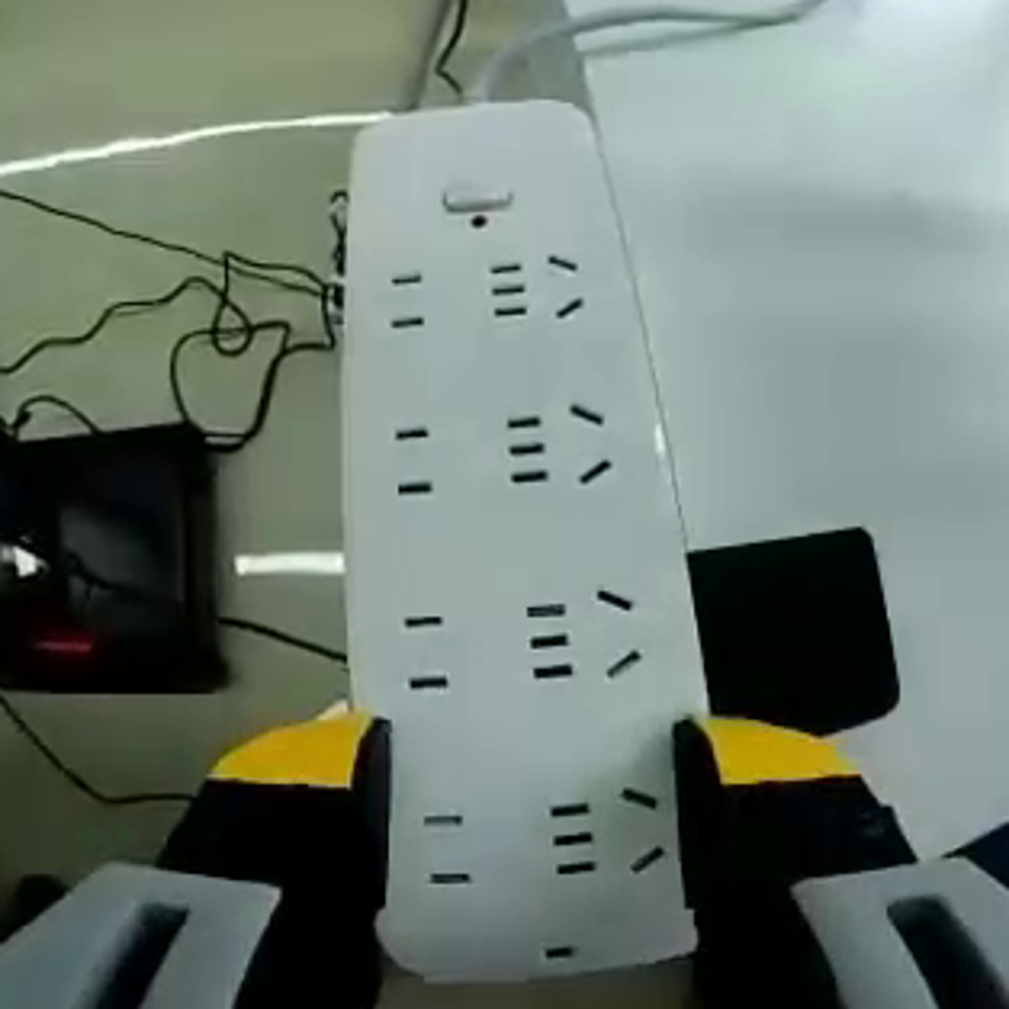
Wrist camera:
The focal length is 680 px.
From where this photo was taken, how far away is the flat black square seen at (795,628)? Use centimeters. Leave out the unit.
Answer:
14.6
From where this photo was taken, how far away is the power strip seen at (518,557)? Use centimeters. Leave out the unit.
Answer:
13.7
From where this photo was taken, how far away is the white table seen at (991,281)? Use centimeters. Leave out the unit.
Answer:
21.3
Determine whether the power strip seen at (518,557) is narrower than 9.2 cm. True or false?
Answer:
True.
